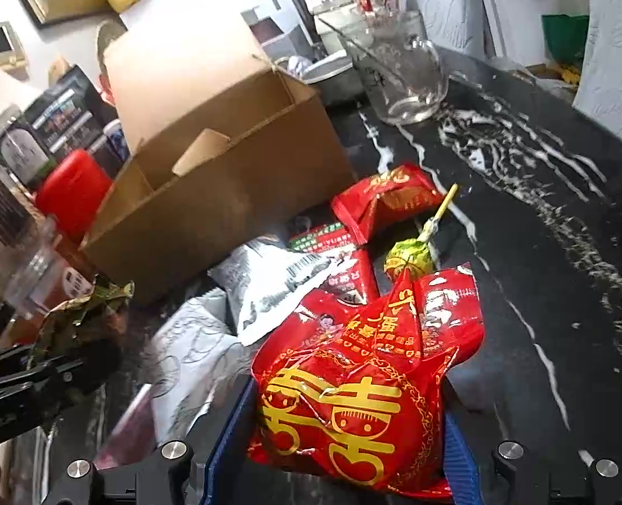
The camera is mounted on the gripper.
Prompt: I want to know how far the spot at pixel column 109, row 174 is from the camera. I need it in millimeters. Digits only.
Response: 465

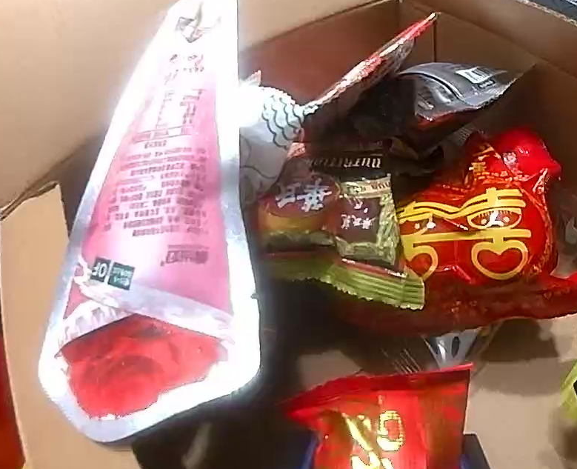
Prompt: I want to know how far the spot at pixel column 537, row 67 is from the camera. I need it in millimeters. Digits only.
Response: 158

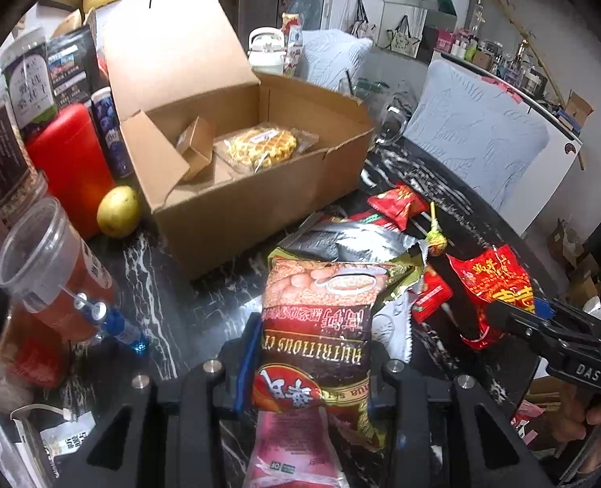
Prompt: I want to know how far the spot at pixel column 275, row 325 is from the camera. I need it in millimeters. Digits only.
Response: 94

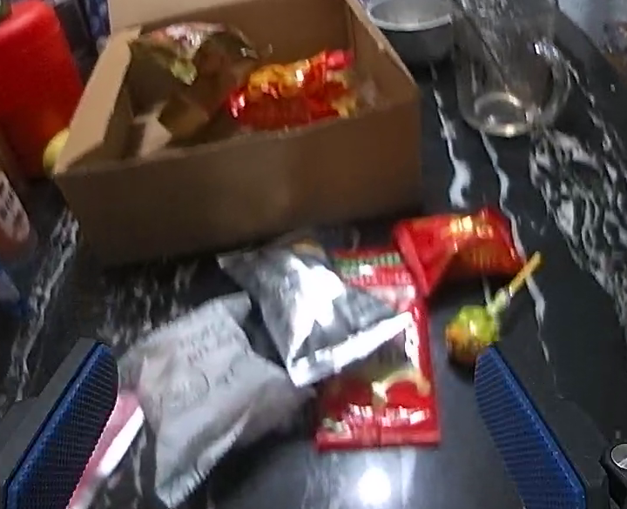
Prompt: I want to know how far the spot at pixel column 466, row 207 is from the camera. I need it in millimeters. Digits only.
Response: 362

